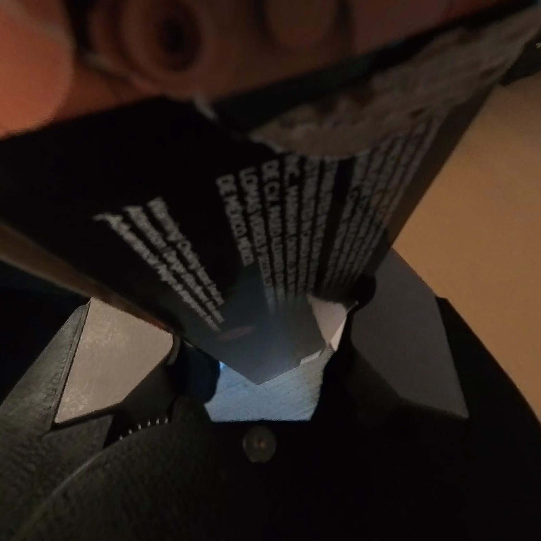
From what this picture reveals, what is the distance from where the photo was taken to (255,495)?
4.7cm

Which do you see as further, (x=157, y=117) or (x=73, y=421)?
(x=73, y=421)

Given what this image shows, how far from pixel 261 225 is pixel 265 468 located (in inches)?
1.65

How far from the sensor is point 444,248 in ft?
1.163

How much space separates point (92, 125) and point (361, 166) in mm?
40

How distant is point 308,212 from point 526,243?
41.9cm

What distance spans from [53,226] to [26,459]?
0.046m

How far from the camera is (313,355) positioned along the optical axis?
0.139 m

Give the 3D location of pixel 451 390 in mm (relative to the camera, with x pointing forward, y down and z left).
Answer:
(66, 26, -40)

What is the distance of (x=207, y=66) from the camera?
2.8 centimetres

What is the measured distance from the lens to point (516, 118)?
39.7 cm

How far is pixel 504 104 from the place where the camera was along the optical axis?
406mm

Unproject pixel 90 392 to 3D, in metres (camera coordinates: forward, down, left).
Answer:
(0.064, 0.027, 0.040)

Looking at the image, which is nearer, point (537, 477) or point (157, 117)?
point (157, 117)

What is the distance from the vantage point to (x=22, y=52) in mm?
24

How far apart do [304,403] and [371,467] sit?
0.909 metres

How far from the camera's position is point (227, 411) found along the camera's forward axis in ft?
3.146

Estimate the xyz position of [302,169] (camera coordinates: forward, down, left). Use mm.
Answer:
(44, -16, -5)

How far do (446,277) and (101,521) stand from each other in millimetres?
383

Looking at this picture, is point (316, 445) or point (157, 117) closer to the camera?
point (157, 117)

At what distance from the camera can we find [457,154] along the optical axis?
1.286 ft
